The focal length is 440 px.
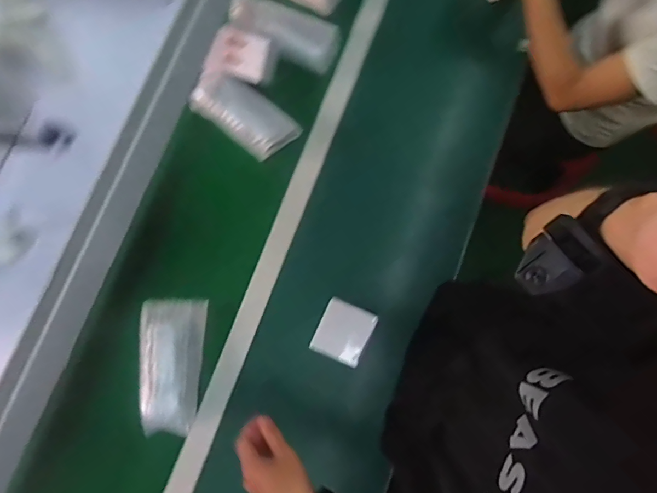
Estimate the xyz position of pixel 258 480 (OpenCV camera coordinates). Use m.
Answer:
(-0.080, 0.271, 0.517)

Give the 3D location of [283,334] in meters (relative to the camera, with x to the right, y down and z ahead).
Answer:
(-0.079, 0.157, 0.792)

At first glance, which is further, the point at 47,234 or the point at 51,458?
the point at 51,458

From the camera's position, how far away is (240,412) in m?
0.749

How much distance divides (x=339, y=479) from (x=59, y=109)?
65.9 cm

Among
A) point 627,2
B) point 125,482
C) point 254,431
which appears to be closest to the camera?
point 254,431

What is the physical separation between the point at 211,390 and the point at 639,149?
1014 mm

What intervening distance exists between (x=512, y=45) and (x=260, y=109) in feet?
1.582

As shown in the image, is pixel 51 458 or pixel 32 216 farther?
pixel 51 458

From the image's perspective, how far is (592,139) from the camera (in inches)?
37.46

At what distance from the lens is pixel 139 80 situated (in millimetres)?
355

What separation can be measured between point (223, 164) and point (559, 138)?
0.772 meters

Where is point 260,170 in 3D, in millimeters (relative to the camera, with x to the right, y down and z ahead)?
(-122, -138, 810)

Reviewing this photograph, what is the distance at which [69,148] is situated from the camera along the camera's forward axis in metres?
0.341

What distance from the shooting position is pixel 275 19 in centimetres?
78.2

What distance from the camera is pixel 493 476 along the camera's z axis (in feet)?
1.064

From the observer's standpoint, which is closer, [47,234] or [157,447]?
[47,234]

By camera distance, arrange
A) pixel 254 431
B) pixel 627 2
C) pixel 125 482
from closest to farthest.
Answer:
pixel 254 431, pixel 627 2, pixel 125 482

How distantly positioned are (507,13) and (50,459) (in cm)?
112.9

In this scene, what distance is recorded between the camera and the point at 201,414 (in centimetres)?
82.4

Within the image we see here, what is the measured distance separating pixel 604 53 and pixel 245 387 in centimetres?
90.7

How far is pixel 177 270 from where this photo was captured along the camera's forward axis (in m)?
0.771

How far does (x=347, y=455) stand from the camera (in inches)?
29.65
